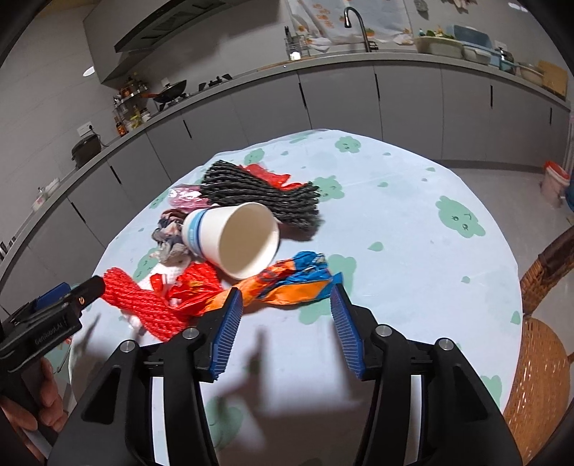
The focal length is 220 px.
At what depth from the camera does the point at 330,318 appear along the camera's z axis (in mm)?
153

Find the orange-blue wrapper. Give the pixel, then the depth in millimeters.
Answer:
[290,286], 160 millimeters

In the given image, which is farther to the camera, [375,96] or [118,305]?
[375,96]

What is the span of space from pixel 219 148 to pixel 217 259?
1462 mm

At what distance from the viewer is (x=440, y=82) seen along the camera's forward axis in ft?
2.607

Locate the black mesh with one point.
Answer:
(262, 195)

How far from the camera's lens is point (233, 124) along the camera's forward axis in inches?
50.33

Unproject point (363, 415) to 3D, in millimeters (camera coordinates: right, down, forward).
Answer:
(47, 107, 93)

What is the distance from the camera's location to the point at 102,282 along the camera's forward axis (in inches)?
5.74

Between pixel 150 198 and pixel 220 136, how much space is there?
0.736m

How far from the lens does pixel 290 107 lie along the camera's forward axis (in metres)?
1.146

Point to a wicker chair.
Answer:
(538, 351)

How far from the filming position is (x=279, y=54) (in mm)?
1305

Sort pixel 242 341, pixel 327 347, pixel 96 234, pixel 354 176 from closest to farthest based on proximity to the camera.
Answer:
pixel 327 347 → pixel 242 341 → pixel 354 176 → pixel 96 234

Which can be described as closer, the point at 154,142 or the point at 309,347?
the point at 309,347

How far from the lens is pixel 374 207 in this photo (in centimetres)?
22.7

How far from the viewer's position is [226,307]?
0.098 m

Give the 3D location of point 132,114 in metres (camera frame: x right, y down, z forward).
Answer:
(-1.532, -1.229, 1.598)

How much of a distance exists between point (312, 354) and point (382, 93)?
1.323 metres

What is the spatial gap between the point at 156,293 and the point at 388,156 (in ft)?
1.120
